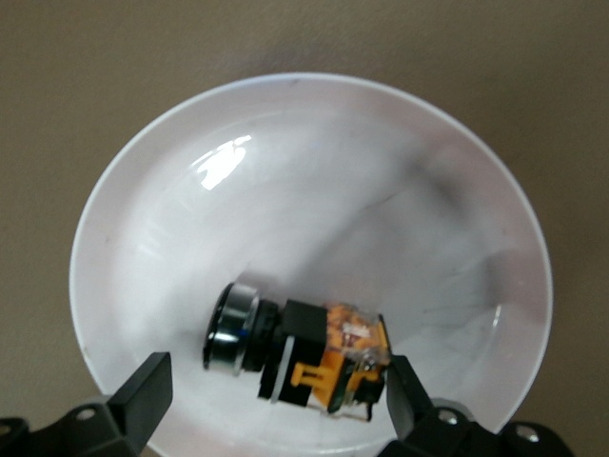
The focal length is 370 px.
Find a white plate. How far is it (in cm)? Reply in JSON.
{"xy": [143, 237], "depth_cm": 15.4}
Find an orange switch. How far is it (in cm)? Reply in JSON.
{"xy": [305, 357], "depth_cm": 12.9}
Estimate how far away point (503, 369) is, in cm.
15.0
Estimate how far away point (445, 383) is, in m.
0.17
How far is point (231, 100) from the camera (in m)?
0.12
